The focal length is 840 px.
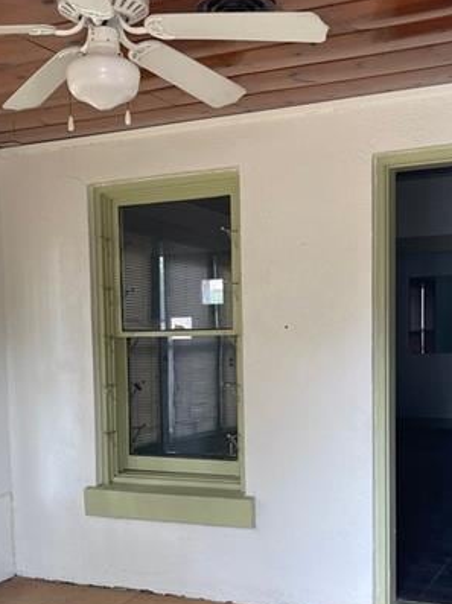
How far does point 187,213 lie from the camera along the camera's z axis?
4.59m

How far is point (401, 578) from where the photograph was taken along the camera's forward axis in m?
4.43

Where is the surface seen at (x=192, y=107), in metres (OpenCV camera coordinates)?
(-0.16, -0.89, 4.02)

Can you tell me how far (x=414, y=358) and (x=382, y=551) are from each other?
7274mm

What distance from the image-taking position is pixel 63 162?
4.71 meters

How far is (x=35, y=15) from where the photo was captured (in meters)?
2.88

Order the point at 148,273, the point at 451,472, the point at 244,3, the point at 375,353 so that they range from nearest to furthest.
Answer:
the point at 244,3, the point at 375,353, the point at 148,273, the point at 451,472

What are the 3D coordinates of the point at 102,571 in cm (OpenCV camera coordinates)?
(-69, 150, 452)

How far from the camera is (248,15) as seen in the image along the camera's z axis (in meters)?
2.03

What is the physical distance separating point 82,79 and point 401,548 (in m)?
3.83

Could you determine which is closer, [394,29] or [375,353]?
[394,29]

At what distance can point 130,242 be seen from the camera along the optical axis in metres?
4.72

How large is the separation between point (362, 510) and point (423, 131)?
69.8 inches

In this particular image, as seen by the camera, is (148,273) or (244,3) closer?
(244,3)

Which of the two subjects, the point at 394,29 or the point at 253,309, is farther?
the point at 253,309

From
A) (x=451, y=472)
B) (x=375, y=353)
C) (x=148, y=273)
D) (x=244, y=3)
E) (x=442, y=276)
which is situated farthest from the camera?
(x=442, y=276)

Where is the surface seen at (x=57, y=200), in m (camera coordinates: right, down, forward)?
(-0.94, -0.56, 4.72)

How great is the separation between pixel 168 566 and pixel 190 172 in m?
2.08

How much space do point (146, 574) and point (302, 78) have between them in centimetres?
263

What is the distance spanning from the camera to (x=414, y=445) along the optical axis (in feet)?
31.7

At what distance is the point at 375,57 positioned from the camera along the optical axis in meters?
3.37

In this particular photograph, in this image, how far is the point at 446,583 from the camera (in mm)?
4336

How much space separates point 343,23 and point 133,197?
6.32ft
